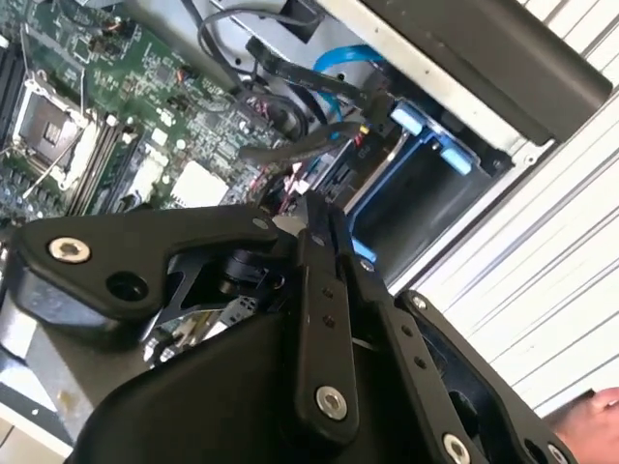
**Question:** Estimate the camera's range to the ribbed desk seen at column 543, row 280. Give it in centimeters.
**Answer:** about 36.3 cm

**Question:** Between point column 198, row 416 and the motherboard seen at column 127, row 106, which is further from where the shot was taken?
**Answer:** the motherboard seen at column 127, row 106

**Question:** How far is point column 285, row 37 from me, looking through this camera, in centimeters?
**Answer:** about 23.8 cm

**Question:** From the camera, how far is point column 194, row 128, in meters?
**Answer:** about 0.354 m

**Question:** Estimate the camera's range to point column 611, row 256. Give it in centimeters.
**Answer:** about 34.1 cm

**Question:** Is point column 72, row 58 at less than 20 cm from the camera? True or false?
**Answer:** false

